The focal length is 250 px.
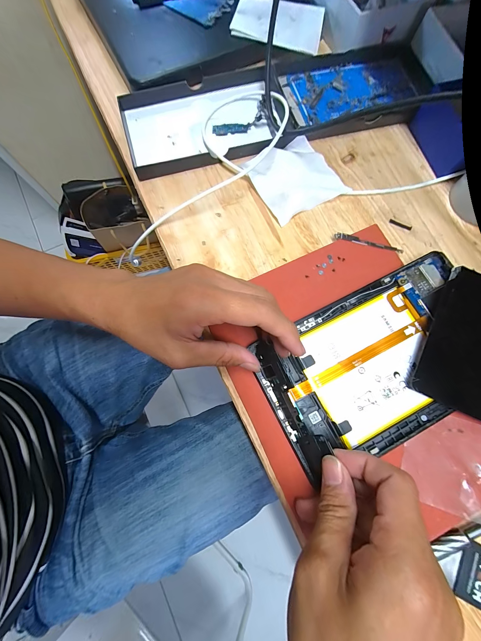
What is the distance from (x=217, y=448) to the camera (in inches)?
10.76

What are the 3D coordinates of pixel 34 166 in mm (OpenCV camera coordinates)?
(-655, -491, 780)

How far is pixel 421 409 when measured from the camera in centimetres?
20.1

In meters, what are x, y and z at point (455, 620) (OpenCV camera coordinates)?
(0.093, 0.131, 0.107)

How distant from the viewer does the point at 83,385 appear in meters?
0.34

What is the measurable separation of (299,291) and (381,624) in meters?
0.20

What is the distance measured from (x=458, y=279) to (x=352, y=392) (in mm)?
133

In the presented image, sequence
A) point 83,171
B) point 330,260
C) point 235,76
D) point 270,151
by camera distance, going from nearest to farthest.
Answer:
point 330,260 < point 270,151 < point 235,76 < point 83,171

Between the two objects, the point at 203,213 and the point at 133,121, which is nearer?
the point at 203,213

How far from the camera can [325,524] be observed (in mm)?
142

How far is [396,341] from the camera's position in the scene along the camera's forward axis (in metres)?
0.21

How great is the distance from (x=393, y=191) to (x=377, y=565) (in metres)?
0.31

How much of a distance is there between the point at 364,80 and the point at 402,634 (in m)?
0.47

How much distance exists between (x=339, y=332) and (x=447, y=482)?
5.44 inches

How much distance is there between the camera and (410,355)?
0.694 ft

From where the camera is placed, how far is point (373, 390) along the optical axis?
20.5 cm

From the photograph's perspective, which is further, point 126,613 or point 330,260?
point 126,613

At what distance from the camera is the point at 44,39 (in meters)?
0.57

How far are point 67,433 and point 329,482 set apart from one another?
1.100 feet

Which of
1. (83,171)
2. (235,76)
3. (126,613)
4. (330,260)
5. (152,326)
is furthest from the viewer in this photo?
(83,171)

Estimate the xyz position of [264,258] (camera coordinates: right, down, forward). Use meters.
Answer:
(0.024, -0.061, 0.243)

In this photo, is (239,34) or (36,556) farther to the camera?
(239,34)

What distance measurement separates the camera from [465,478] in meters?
0.19
